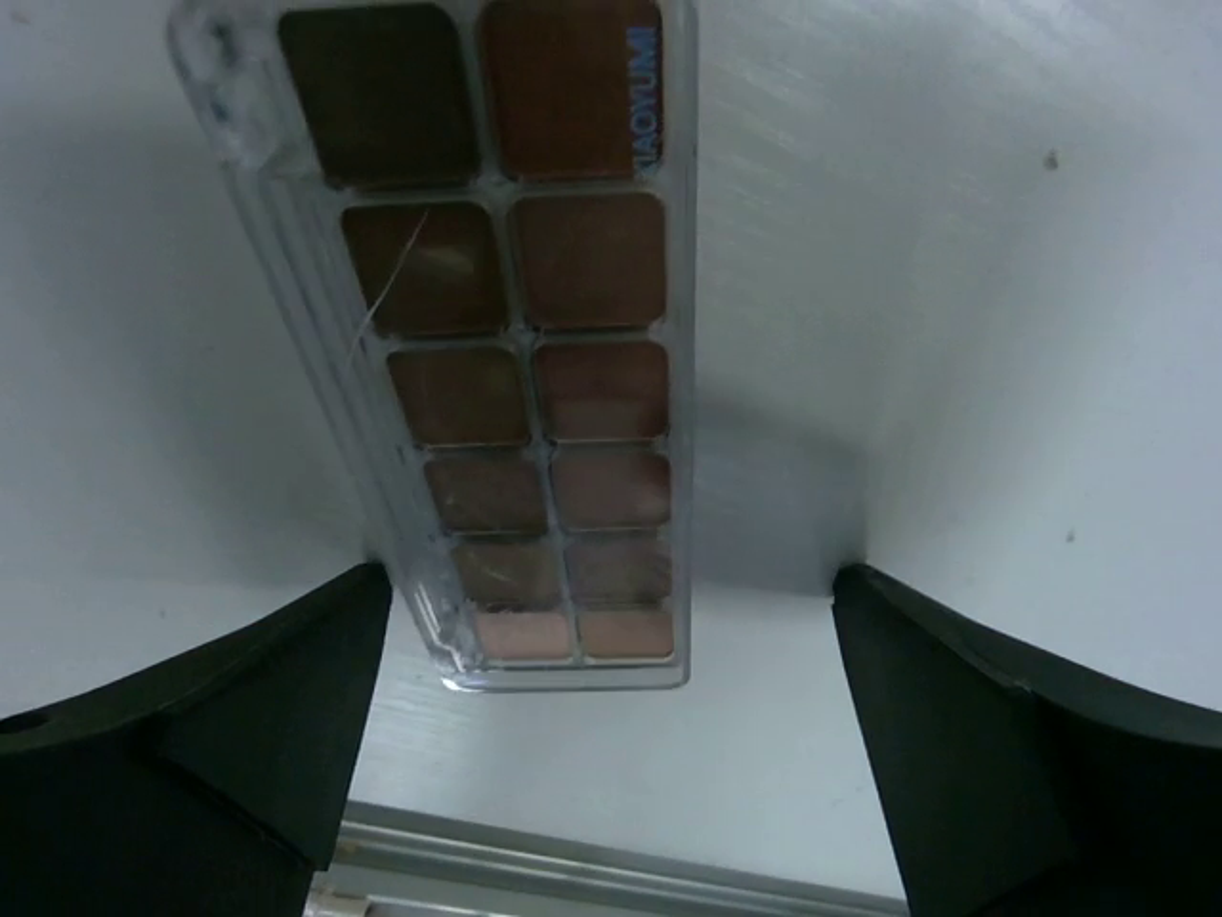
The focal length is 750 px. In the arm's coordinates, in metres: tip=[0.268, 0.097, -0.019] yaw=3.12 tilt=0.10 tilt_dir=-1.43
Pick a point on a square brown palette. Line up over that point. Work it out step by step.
Square brown palette: at (478, 161)
Going straight down, the gripper lands at: (610, 576)
Gap right in the image ≈ -0.014 m
Gap up in the image ≈ 0.084 m
Image right, in the arm's axes = (cos(yaw), sin(yaw)) = (cos(3.12), sin(3.12)) = (-1.000, 0.022)
Image up, in the arm's axes = (-sin(yaw), cos(yaw)) = (-0.022, -1.000)
Move = gap right × image right + gap up × image up = -0.014 × (-1.000, 0.022) + 0.084 × (-0.022, -1.000) = (0.012, -0.084) m
Goal = tip + move = (0.268, 0.097) + (0.012, -0.084) = (0.280, 0.013) m
Distance to move = √(0.012² + (-0.084)²) = 0.085 m
Lined up before moving (within 0.02 m)? 0.085 ≥ 0.02, so no
